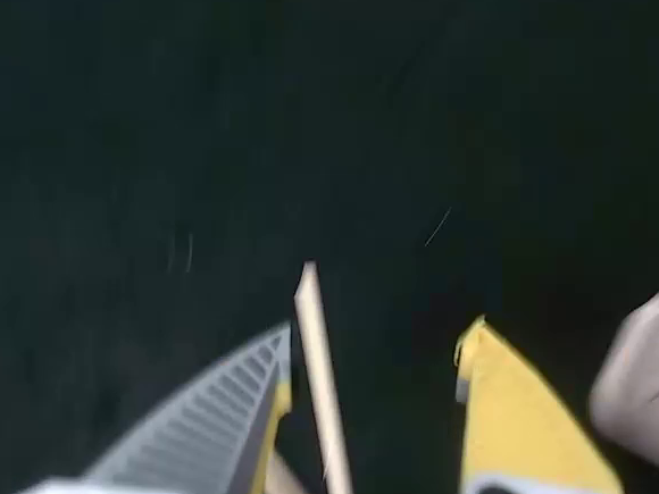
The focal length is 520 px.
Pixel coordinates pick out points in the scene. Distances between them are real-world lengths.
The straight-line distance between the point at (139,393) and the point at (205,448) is fifteen centimetres.
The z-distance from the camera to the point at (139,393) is twenty-two centimetres.
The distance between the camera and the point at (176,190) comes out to twenty-two centimetres.
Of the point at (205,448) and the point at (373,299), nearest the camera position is the point at (205,448).
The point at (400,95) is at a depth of twenty-three centimetres.
